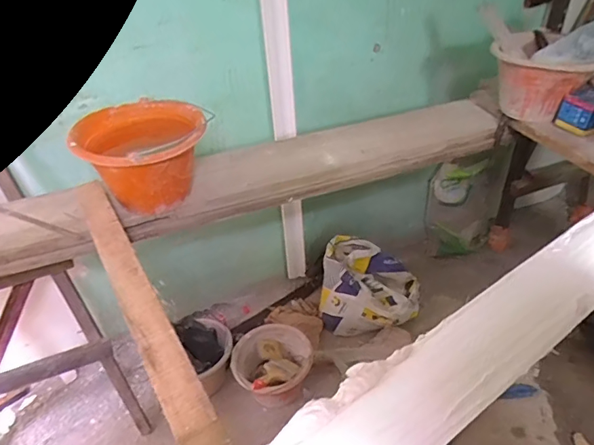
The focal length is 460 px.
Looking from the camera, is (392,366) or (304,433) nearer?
(304,433)

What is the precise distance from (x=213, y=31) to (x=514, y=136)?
2.897ft

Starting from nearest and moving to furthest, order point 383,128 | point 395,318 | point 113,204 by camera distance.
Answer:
point 113,204 < point 383,128 < point 395,318

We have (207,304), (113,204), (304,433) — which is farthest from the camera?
(207,304)

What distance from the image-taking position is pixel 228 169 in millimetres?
1084

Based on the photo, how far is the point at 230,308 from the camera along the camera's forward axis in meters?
1.81

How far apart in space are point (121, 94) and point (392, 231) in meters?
1.20

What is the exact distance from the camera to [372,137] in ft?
3.95

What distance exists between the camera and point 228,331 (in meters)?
1.54

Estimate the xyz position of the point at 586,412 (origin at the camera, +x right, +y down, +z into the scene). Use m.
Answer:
(0.879, 0.577, 1.385)

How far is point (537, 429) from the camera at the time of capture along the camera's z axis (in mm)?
1346

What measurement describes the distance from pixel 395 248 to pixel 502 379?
1.75m

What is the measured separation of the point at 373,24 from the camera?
148.6 centimetres

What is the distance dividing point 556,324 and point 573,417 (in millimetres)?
1277

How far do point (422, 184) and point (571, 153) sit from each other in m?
0.82

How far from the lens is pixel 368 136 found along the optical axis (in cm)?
119.3

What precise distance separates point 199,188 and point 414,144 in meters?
0.65

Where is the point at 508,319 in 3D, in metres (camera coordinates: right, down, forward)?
(0.175, 0.080, 0.378)

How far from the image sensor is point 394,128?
1298 millimetres

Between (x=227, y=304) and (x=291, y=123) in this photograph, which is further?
(x=227, y=304)

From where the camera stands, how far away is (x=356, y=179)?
3.622ft

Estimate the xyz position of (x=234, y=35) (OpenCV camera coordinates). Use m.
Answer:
(-0.177, -0.526, 1.285)

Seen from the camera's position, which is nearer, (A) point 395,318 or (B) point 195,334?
(B) point 195,334
